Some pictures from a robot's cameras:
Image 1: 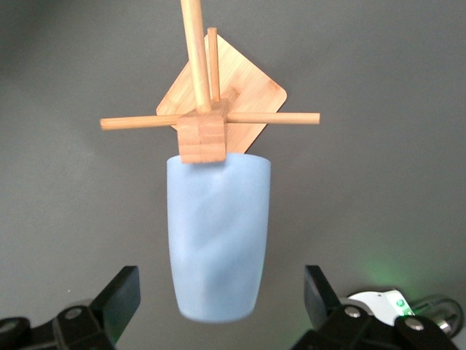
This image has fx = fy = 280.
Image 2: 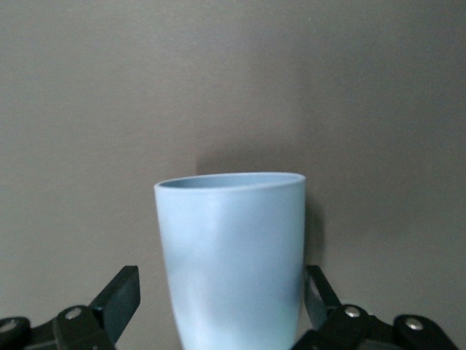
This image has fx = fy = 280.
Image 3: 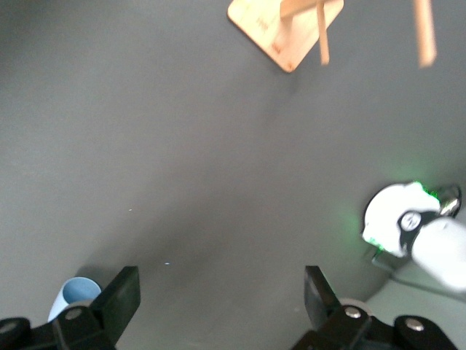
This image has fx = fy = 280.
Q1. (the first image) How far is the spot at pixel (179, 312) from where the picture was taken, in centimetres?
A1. About 59.5cm.

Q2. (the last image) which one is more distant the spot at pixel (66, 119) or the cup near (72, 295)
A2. The cup near (72, 295).

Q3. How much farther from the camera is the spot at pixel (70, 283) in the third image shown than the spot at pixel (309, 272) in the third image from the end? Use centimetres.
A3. 46.7cm.

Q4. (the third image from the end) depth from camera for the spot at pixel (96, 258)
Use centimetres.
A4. About 55.2cm.

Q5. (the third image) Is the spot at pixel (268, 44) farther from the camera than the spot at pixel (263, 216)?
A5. No.

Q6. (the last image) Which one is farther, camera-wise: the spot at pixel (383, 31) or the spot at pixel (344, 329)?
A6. The spot at pixel (383, 31).

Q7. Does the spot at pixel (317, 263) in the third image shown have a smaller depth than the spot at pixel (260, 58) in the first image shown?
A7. No.

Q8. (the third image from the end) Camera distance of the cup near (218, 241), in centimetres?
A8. About 17.4cm.

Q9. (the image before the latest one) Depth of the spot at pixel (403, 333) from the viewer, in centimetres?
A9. About 9.2cm.

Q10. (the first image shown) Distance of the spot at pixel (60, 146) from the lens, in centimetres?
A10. About 48.6cm.

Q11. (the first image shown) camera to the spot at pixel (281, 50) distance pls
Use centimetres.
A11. About 44.9cm.

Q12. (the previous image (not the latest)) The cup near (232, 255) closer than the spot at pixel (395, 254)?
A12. Yes.

